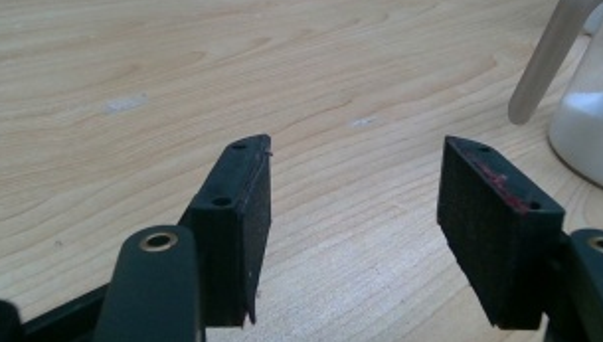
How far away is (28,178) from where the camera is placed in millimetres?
182

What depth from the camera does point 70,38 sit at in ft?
0.921

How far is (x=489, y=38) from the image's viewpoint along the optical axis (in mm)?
332

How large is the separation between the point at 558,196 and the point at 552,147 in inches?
1.63

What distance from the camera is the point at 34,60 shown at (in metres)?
0.257

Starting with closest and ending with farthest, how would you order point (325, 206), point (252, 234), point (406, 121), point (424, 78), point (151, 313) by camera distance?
1. point (151, 313)
2. point (252, 234)
3. point (325, 206)
4. point (406, 121)
5. point (424, 78)

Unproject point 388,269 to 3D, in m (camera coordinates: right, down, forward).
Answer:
(0.032, 0.036, 0.159)

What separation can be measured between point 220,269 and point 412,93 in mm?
208

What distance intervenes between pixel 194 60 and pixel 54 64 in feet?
0.266

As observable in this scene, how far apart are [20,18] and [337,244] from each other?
281mm

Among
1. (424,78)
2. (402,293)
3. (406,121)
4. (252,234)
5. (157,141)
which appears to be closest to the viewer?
(252,234)

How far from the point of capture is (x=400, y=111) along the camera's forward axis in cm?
24.1

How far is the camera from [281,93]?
0.810 ft

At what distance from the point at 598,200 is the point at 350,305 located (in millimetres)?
133

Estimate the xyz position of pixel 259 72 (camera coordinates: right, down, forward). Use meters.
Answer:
(-0.026, -0.061, 0.264)

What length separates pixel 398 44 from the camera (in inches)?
12.23

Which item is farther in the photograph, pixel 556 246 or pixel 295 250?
pixel 295 250

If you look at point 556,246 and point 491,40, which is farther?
point 491,40

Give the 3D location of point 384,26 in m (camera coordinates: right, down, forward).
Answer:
(0.066, -0.115, 0.333)

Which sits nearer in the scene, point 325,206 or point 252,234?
point 252,234

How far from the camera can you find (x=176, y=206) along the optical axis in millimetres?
176

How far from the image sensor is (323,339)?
13.7cm

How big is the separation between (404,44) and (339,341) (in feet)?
0.777
